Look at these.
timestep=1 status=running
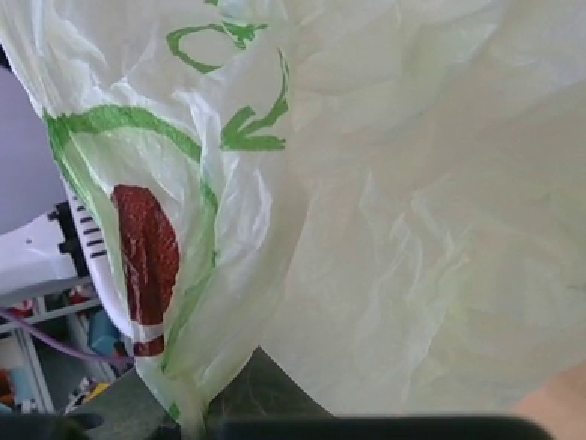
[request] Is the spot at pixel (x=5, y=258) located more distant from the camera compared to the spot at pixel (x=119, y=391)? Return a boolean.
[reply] true
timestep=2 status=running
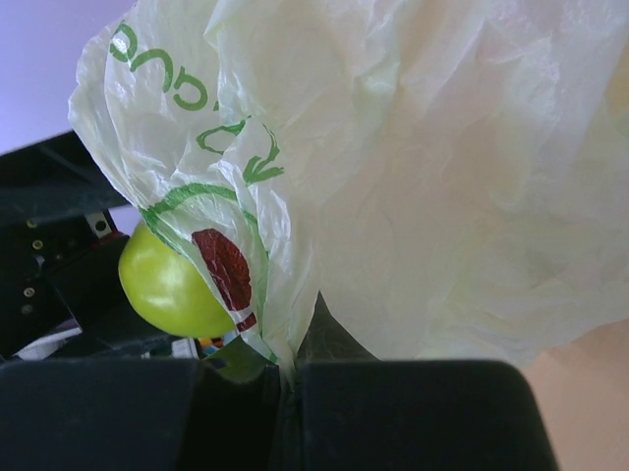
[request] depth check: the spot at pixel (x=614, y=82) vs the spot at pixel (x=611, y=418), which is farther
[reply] the spot at pixel (x=611, y=418)
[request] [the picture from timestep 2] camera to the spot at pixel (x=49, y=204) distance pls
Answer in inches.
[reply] approximately 6.8 inches
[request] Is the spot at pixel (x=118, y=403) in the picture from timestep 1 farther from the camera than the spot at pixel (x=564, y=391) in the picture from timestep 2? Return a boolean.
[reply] false
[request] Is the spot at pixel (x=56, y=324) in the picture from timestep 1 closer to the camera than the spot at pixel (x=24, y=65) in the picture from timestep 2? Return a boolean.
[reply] false
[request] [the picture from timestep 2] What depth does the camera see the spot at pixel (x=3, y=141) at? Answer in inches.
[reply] approximately 28.7 inches
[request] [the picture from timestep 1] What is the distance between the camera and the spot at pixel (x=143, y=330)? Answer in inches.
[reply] approximately 3.6 inches
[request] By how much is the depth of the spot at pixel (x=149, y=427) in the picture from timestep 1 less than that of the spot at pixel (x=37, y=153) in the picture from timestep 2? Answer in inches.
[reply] 4.6 inches
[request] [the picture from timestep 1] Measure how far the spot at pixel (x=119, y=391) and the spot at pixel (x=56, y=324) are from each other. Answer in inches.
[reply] approximately 108.1 inches
